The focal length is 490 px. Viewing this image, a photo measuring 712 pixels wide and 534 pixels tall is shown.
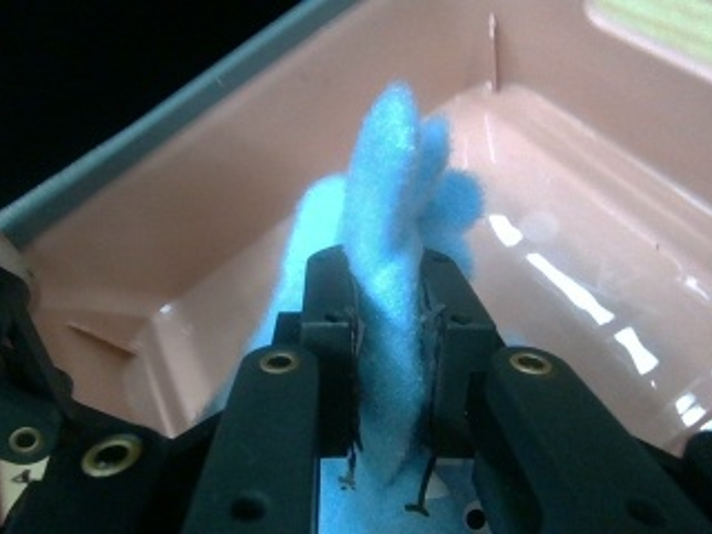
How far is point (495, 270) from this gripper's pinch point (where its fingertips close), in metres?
0.11

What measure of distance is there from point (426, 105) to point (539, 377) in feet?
0.68

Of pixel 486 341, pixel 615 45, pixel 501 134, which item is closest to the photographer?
pixel 486 341

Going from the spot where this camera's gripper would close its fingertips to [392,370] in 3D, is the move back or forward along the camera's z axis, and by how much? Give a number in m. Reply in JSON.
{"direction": "back", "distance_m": 0.030}

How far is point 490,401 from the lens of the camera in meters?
0.07

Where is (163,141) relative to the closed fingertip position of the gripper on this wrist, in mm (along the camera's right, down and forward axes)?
(-79, -56, 74)

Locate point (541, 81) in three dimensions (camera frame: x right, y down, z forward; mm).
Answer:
(87, -87, 231)

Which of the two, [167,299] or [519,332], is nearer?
[519,332]

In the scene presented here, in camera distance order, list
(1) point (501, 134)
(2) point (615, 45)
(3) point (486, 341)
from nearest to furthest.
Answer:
(3) point (486, 341), (2) point (615, 45), (1) point (501, 134)

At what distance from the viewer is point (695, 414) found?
16.7 centimetres

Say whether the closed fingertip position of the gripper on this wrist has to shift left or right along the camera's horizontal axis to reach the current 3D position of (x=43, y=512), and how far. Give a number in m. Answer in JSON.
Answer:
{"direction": "left", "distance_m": 0.033}

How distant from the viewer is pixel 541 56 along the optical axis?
22.2 cm

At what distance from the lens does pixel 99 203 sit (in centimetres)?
18.8

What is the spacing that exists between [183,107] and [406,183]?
12.8 centimetres

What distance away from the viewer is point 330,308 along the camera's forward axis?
0.08 m

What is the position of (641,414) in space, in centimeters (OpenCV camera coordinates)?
(9.7, 5.1, 17.0)

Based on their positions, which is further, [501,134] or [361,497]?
[501,134]

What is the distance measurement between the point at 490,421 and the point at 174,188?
17.2 centimetres

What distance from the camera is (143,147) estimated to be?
185mm

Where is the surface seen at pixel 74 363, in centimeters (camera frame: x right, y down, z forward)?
(-12.1, 4.2, 20.1)

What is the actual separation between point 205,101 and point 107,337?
0.12 m

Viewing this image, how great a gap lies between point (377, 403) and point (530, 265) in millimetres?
142

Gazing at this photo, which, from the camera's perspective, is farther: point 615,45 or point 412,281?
point 615,45

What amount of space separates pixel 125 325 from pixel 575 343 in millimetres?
201

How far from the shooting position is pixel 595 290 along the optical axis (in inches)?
7.61

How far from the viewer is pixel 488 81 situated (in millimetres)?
251

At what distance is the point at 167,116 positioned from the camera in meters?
0.18
